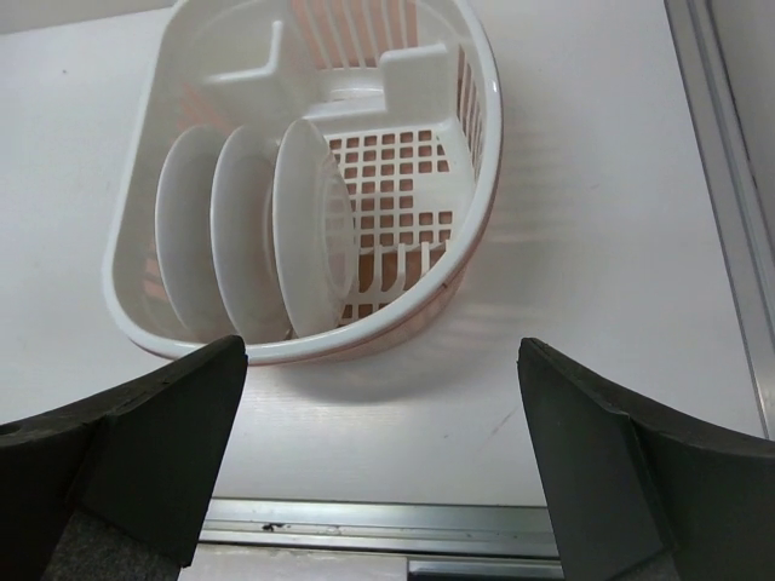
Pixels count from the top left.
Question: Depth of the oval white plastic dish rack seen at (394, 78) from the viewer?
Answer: 50.1 cm

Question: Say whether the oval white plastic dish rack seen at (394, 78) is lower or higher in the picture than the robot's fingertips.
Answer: higher

